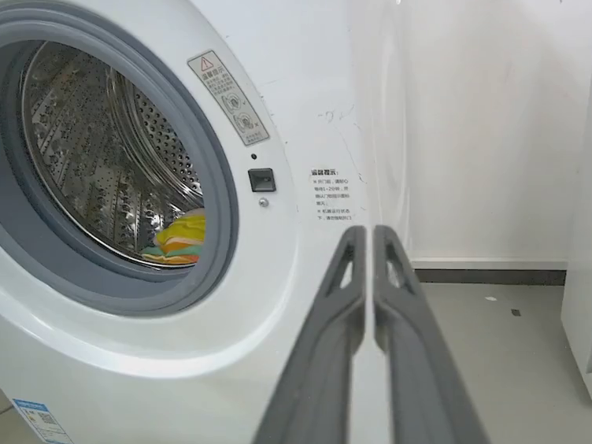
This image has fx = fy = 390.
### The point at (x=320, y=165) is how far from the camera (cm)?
About 31 cm.

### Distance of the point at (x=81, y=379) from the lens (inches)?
Looks like 23 in.

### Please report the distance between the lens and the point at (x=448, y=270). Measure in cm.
I'd estimate 90 cm.

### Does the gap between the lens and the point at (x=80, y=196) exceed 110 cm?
Nope.

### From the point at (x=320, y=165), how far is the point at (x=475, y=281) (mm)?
Looks like 736 mm.

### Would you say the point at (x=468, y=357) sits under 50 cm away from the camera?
Nope.

